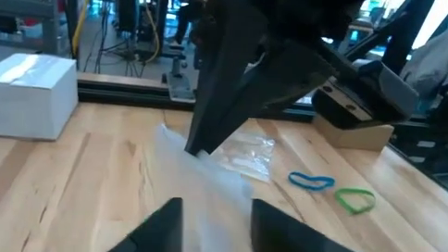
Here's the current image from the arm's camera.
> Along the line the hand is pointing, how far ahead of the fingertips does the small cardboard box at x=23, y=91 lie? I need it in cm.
about 30.6cm
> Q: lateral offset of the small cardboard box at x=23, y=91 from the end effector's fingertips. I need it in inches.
9.2in to the left
